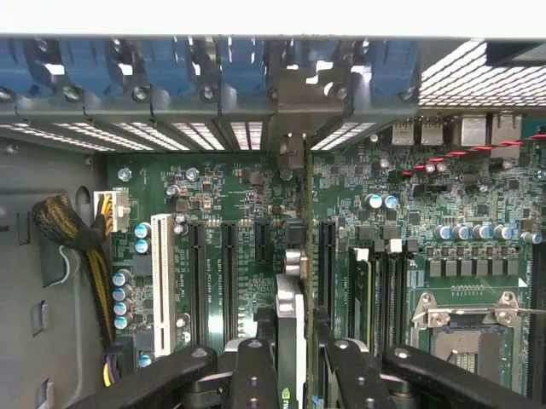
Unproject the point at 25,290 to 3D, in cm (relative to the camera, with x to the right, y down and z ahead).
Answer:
(-10.8, 3.6, 14.5)

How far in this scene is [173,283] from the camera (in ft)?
0.695

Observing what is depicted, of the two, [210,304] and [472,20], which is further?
[210,304]

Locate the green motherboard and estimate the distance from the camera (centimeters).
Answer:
(248, 192), 21.4 centimeters

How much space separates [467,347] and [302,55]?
0.221m

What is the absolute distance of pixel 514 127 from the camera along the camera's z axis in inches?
7.35

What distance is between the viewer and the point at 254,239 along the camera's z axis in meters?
0.213

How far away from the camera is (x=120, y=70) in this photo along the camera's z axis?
96 millimetres

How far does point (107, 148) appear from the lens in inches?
7.18

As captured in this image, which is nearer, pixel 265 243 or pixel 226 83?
pixel 226 83

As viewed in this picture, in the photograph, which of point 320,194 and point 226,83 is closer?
point 226,83

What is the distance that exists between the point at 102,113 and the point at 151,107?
0.049 ft

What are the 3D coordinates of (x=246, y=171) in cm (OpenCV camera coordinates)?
(-1.6, -2.3, 21.2)

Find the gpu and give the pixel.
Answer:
(290, 311)

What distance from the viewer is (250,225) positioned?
8.44 inches

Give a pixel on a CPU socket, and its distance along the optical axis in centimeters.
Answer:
(465, 336), 22.1 centimeters

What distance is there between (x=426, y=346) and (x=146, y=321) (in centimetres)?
18.5

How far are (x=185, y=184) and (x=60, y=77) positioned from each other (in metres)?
0.118

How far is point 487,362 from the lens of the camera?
0.224m

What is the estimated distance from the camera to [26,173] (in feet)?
0.479
